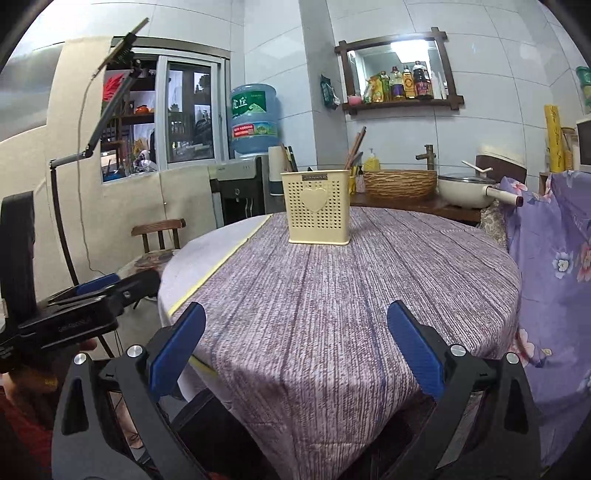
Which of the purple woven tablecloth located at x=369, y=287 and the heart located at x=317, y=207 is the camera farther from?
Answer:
the heart
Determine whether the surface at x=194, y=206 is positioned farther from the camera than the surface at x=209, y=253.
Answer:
yep
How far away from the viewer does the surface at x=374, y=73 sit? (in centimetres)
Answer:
around 111.0 cm
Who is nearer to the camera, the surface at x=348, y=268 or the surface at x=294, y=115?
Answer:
the surface at x=348, y=268
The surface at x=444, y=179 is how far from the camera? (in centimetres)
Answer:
around 76.1 cm
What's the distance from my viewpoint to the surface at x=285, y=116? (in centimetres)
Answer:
around 114.9 cm
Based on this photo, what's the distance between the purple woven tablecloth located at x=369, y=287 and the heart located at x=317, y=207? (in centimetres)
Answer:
around 21.9 cm
